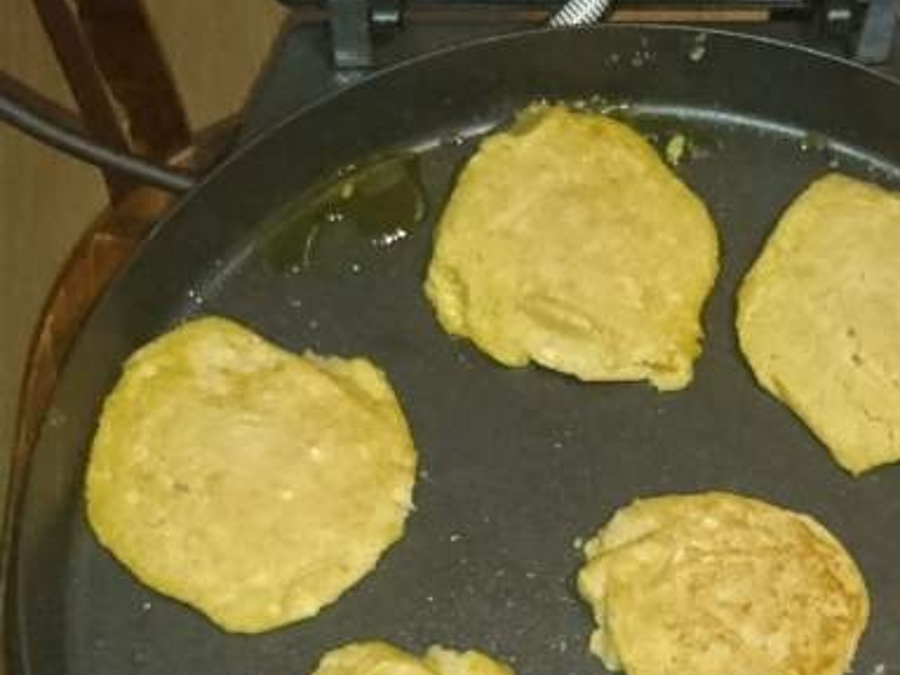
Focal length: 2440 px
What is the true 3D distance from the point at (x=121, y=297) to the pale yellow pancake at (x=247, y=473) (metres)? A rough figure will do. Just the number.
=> 0.07
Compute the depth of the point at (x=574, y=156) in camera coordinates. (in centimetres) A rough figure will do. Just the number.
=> 81
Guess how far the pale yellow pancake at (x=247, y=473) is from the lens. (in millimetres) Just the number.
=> 770
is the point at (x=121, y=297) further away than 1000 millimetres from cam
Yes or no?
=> no
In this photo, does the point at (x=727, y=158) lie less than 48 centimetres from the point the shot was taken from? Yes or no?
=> no
